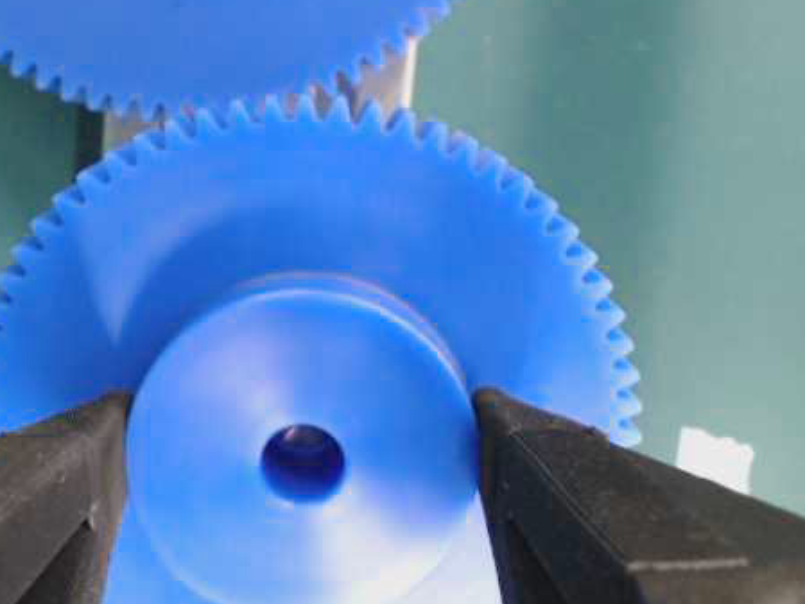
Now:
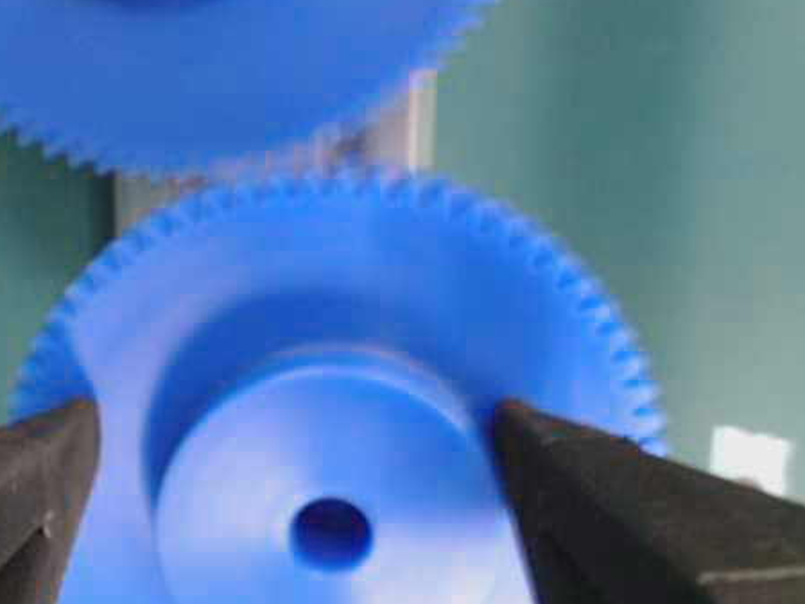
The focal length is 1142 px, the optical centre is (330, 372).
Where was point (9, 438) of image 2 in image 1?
on the gripper
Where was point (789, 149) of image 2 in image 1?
[768, 155]
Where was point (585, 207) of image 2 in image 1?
[566, 197]
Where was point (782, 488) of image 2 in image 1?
[744, 491]
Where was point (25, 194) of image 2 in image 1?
[7, 143]
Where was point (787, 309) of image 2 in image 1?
[758, 312]
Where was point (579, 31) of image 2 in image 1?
[571, 24]
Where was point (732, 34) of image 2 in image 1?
[718, 40]
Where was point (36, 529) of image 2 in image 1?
on the gripper
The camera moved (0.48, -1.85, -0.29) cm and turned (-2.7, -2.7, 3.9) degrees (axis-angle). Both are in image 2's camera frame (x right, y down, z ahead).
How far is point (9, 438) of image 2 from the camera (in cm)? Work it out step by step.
Same point in image 1: it moves with the camera, so can't triangulate
Depth by eye ≈ 13.9 cm
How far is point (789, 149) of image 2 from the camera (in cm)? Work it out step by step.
Same point in image 1: (768, 155)
Lens distortion: small
Corrected for the turn = (768, 155) rotated by (2.7, 2.7, -3.9) degrees = (818, 62)
Disparity in y = 62 - 149 = -87 px
Pixels from centre = 62 - 372 = -310 px
Depth = (focal length × move down - pixels from centre × move ahead) / disparity = (1142 × (-1.85) - (-310) × (-0.29)) / (-87) = (-2112.7 - 89.9) / (-87) = -2202.6 / (-87) = 25.3 cm
